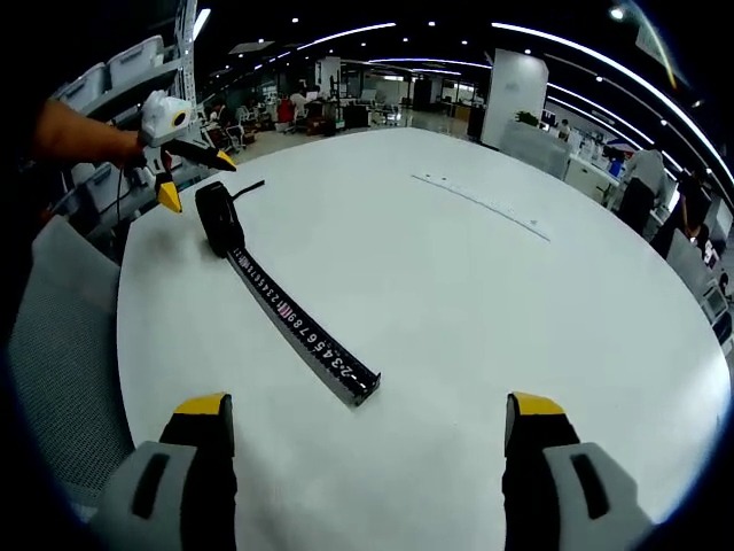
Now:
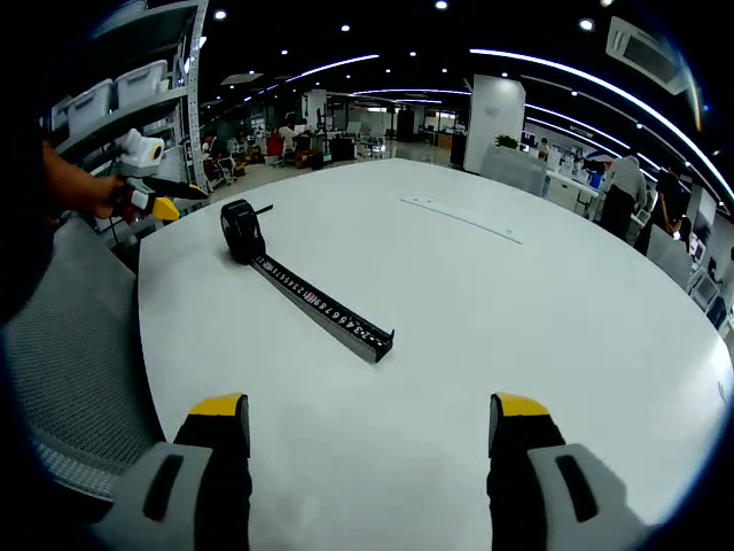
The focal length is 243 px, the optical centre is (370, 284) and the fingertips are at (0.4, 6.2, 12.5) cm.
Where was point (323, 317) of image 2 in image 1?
[297, 339]
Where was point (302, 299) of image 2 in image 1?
[275, 311]
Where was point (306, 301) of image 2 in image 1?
[279, 315]
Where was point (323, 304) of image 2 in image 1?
[299, 322]
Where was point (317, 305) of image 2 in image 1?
[291, 322]
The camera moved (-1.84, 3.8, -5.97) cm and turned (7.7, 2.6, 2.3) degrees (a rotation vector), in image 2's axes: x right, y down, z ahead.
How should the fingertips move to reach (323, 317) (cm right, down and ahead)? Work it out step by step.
Same point in image 1: (297, 339)
Lens distortion: small
With the camera's turn undone = (297, 339) rotated by (-7.7, -2.6, -2.3) degrees = (285, 379)
Shift in y = 379 − 317 = 62 px
Pixels from centre = 379 − 284 = 95 px
Depth = (focal length × move down − pixels from centre × move ahead) / shift = (243 × 3.8 − 95 × (-5.97)) / 62 = (923.4 − (-567.15)) / 62 = 1490.55 / 62 = 24.0 cm
Right of the camera = (x − centre x) × depth / focal length = (323 − 370) × 24.0 / 243 = -4.6 cm
Down from the camera = (y − centre y) × depth / focal length = (317 − 284) × 24.0 / 243 = 3.3 cm
From the fingertips = (right, down, depth) − fingertips = (-4.6, 3.3, 24.0) − (0.4, 6.2, 12.5) = (-5.0, -2.9, 11.5) cm
Between the fingers? no
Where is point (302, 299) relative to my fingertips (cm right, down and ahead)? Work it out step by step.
Same point in image 1: (275, 311)
Lens distortion: small
With the camera's turn undone = (275, 311) rotated by (-7.7, -2.6, -2.3) degrees = (261, 350)
Shift in y = 350 − 299 = 51 px
Pixels from centre = 350 − 284 = 66 px
Depth = (focal length × move down − pixels from centre × move ahead) / shift = (243 × 3.8 − 66 × (-5.97)) / 51 = (923.4 − (-394.02)) / 51 = 1317.42 / 51 = 25.8 cm
Right of the camera ≈ -7.5 cm
Down from the camera ≈ 1.6 cm
From the fingertips = (right, down, depth) − fingertips = (-7.5, 1.6, 25.8) − (0.4, 6.2, 12.5) = (-7.9, -4.6, 13.3) cm
Between the fingers? no
